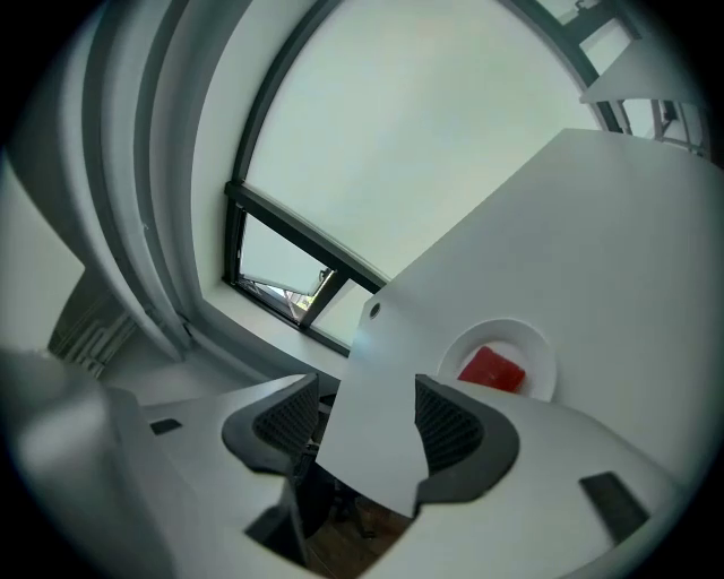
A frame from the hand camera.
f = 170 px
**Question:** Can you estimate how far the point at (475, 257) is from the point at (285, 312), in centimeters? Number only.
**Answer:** 155

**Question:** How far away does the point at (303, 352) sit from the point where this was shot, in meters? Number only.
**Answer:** 1.41

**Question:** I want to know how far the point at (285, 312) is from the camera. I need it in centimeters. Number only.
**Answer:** 149

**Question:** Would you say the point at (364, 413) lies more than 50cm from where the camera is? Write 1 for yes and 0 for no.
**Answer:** 0

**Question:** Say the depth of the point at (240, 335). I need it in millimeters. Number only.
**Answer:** 1396

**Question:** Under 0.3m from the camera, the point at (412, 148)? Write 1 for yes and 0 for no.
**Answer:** 0

